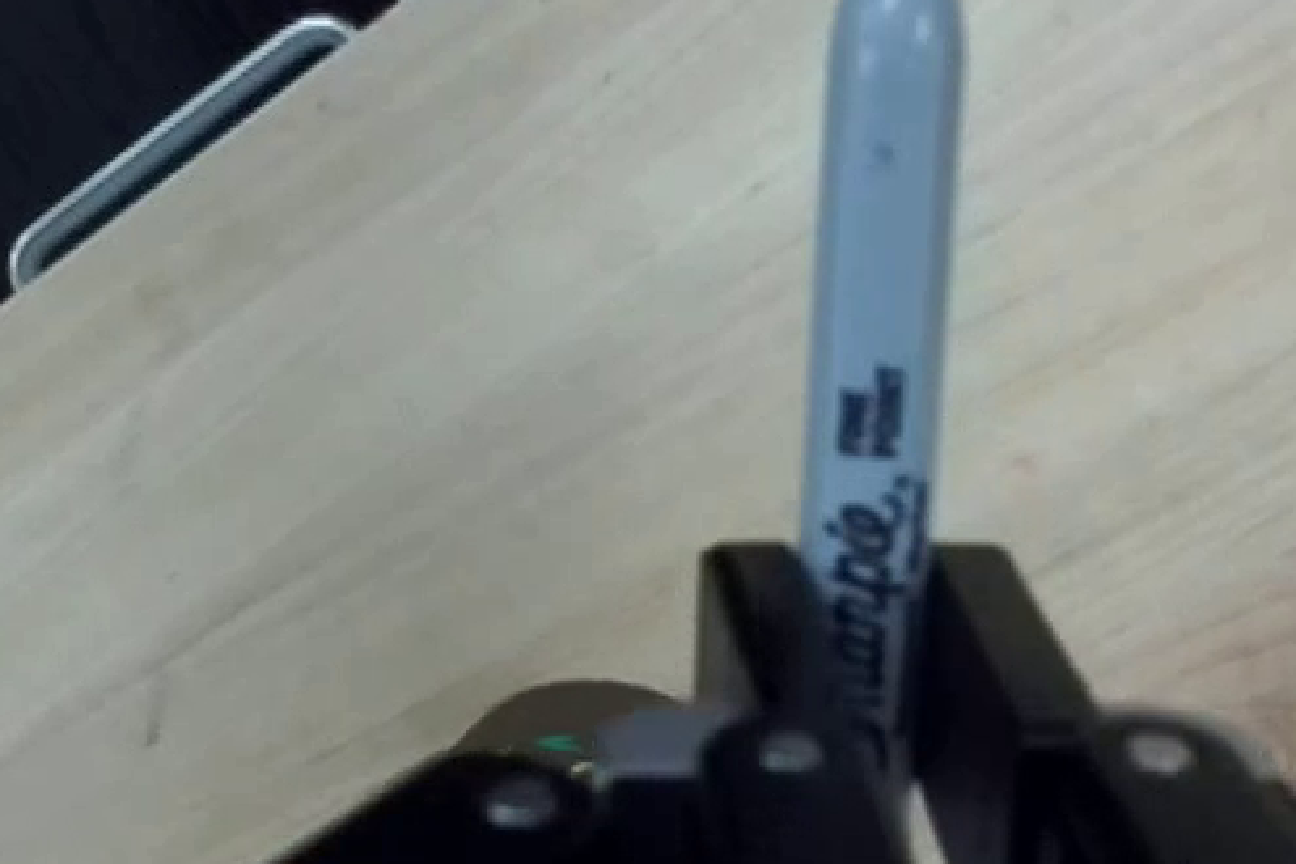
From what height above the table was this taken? 31.0 centimetres.
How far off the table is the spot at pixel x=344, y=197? 0.0 centimetres.
